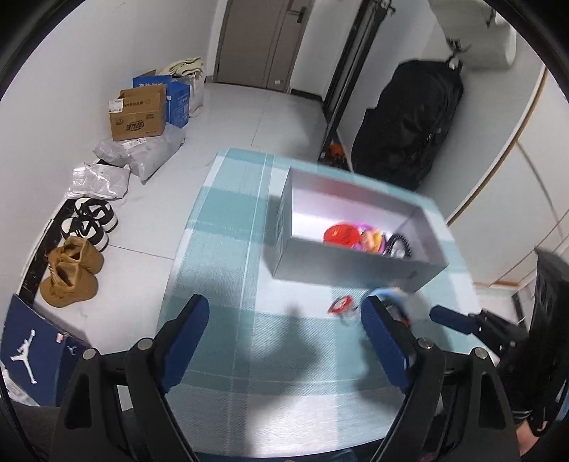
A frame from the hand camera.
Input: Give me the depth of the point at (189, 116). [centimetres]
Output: Around 119.6 cm.
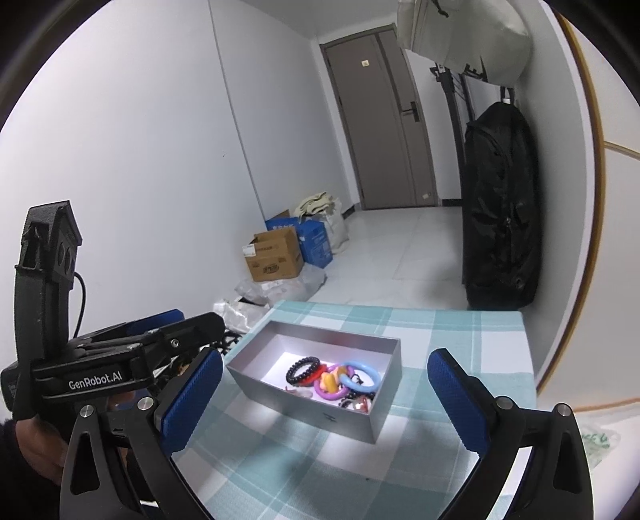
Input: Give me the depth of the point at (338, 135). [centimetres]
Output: Around 226.6 cm.
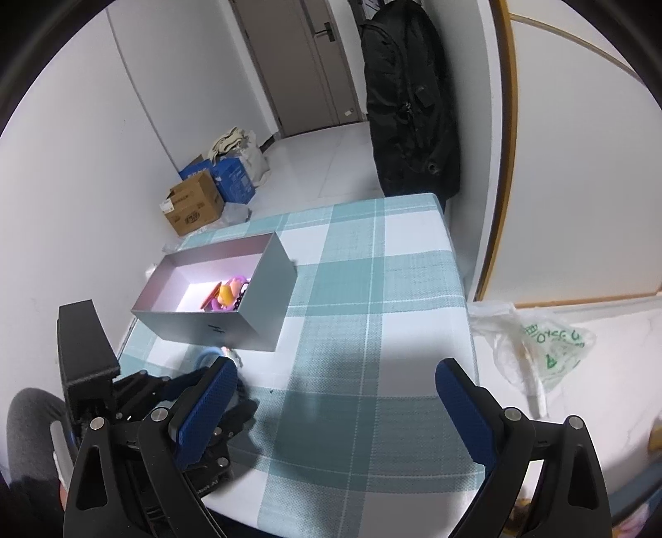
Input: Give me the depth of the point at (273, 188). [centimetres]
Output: Around 145.3 cm.
